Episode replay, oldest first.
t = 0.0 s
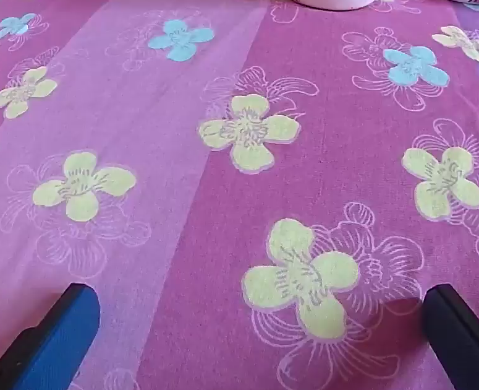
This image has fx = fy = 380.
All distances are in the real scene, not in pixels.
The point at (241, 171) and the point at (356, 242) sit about 5.0 cm from each other.
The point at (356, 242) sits 12.4 cm from the camera.
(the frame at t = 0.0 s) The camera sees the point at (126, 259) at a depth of 12.4 cm.
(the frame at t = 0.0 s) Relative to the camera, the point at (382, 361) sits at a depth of 10.1 cm.
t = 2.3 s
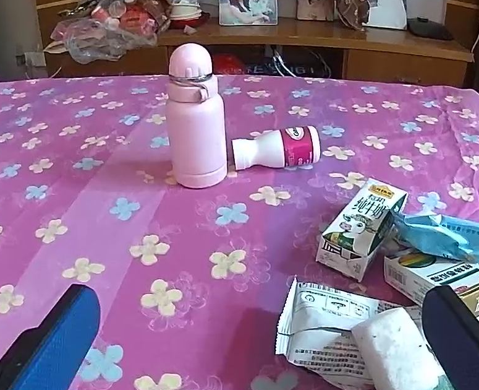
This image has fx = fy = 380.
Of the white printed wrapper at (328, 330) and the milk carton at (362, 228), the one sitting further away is the milk carton.
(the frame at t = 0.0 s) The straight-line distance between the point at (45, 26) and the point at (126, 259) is 19.4 cm.
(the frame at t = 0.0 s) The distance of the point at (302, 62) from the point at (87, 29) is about 13.8 cm.
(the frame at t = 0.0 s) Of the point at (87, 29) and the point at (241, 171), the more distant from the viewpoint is the point at (87, 29).
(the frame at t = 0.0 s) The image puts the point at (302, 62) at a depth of 17.8 cm.
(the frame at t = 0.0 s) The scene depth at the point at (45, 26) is 22.1 cm.
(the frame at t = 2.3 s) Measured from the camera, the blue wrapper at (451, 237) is 27.1 cm away.
